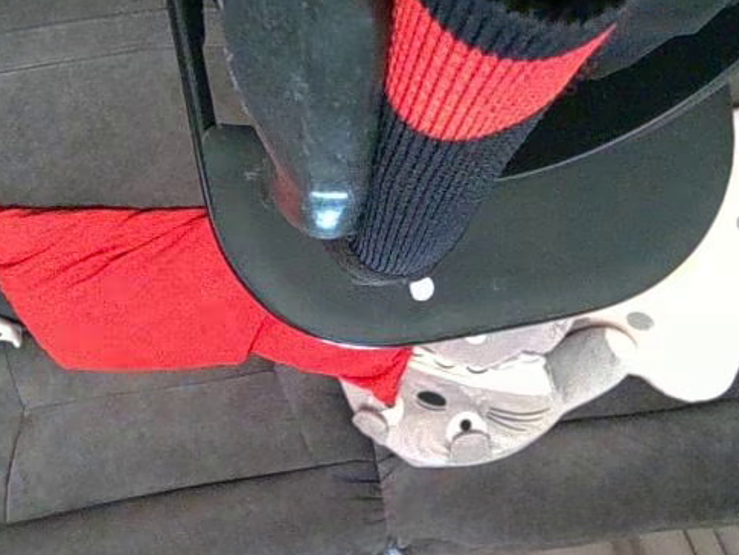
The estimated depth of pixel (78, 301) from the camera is 74.7 centimeters.
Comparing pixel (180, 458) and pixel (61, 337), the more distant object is pixel (180, 458).
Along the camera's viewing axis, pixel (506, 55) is 6.2 centimeters out.
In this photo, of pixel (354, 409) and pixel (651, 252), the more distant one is pixel (354, 409).
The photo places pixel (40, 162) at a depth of 65.3 centimeters.
